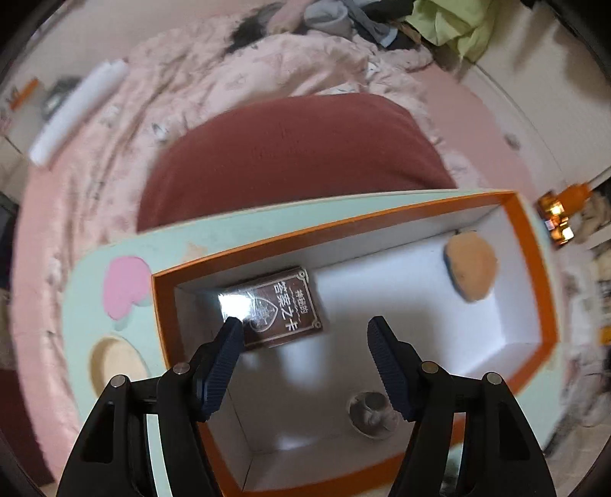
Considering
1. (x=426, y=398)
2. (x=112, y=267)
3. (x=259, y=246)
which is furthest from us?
(x=112, y=267)

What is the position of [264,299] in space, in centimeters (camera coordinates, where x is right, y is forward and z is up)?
(-2.3, 13.8, -2.3)

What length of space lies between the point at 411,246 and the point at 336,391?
0.118 m

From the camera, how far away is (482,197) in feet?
0.383

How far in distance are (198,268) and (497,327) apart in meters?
0.246

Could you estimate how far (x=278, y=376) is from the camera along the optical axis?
0.474ft

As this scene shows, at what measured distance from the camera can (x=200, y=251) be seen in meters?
0.164

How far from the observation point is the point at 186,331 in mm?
108

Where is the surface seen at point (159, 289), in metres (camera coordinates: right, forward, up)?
(-0.067, 0.094, -0.013)

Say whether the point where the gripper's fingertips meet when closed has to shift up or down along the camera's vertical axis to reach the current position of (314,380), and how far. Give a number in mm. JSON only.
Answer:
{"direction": "down", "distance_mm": 46}

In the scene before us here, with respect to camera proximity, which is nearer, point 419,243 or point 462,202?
point 462,202

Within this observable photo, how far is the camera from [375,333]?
0.307 feet

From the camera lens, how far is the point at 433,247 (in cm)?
16.3

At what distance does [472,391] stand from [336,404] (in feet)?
0.350

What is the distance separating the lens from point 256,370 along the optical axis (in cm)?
14.5

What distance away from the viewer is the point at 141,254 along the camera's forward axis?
163 millimetres

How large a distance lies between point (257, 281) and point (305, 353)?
0.191ft

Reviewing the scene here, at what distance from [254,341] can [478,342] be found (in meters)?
0.185

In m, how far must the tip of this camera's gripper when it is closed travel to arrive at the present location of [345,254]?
0.049

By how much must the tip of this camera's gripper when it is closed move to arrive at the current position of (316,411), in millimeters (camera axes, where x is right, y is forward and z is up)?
(9, 9, -70)

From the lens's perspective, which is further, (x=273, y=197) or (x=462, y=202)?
(x=273, y=197)

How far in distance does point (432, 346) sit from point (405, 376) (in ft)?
0.362

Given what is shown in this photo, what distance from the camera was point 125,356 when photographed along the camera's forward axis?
0.455 ft

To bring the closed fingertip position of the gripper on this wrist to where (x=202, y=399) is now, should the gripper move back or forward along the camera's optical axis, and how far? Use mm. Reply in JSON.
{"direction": "back", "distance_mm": 69}

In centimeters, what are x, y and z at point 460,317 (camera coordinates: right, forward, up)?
(12.9, 15.8, -4.6)

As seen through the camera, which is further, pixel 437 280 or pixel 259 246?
pixel 437 280

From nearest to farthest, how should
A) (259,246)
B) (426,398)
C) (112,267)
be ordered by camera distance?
1. (426,398)
2. (259,246)
3. (112,267)
